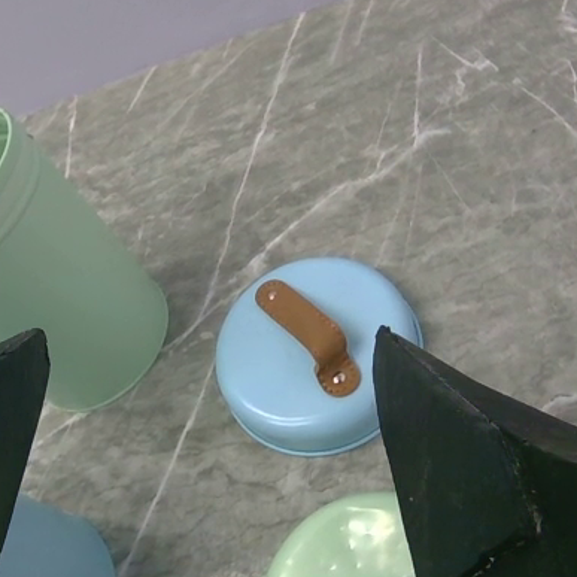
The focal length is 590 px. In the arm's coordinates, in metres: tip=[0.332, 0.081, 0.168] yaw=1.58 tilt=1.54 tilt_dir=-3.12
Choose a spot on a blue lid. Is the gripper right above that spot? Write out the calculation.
Blue lid: pixel (270, 388)
Going straight down, the gripper lands at: (353, 501)
Offset right in the picture ≈ -0.033 m
Offset up in the picture ≈ 0.058 m
Picture right, in the arm's axes = (cos(yaw), sin(yaw)) = (cos(1.58), sin(1.58)) = (-0.009, 1.000)
Picture up, in the arm's axes = (-sin(yaw), cos(yaw)) = (-1.000, -0.009)
Move = offset right × picture right + offset up × picture up = -0.033 × (-0.009, 1.000) + 0.058 × (-1.000, -0.009) = (-0.058, -0.034) m
Goal = tip + move = (0.332, 0.081) + (-0.058, -0.034) = (0.274, 0.047) m
Distance to move = √((-0.058)² + (-0.034)²) = 0.067 m
Lined up (within 0.02 m)? 0.067 ≥ 0.02, so no
